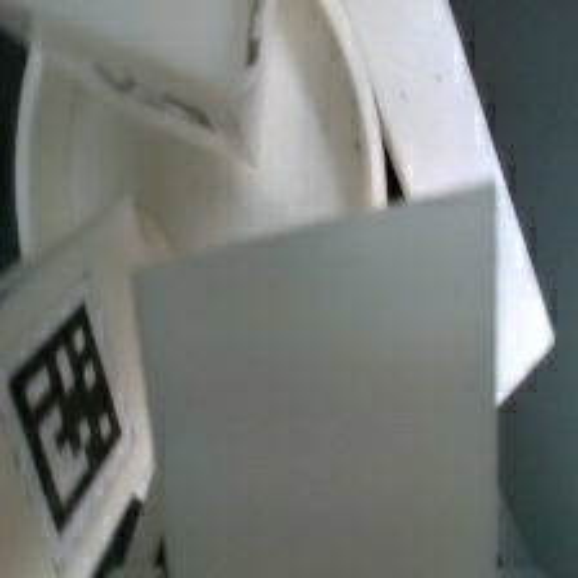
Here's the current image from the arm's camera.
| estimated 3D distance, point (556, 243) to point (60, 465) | 149 mm. |
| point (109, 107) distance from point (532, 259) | 141 mm. |
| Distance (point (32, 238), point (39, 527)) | 57 mm. |
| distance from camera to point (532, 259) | 138 mm. |
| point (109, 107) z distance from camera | 127 mm. |
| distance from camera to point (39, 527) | 78 mm. |
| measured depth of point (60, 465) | 83 mm. |
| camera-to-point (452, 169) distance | 106 mm. |
